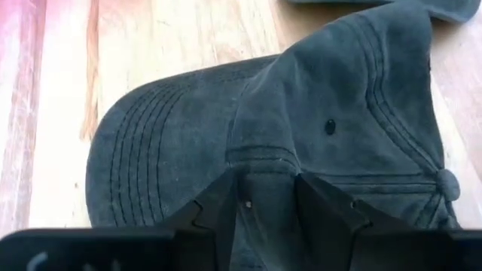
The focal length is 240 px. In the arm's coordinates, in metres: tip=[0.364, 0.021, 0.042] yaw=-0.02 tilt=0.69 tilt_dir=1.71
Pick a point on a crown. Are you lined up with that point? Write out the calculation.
Crown: at (263, 169)
Spot straight below the gripper: (265, 177)
Gap right in the image ~ -0.001 m
Gap up in the image ~ 0.002 m
Image right, in the arm's axes = (cos(yaw), sin(yaw)) = (cos(-0.02), sin(-0.02)) = (1.000, -0.020)
Image up, in the arm's axes = (-sin(yaw), cos(yaw)) = (0.020, 1.000)
Move = gap right * image right + gap up * image up = -0.001 * (1.000, -0.020) + 0.002 * (0.020, 1.000) = (-0.001, 0.002) m
Goal = tip + move = (0.364, 0.021) + (-0.001, 0.002) = (0.363, 0.023) m
Distance to move = sqrt((-0.001)**2 + 0.002**2) = 0.002 m
Lined up (within 0.02 m)? 0.002 < 0.02, so yes
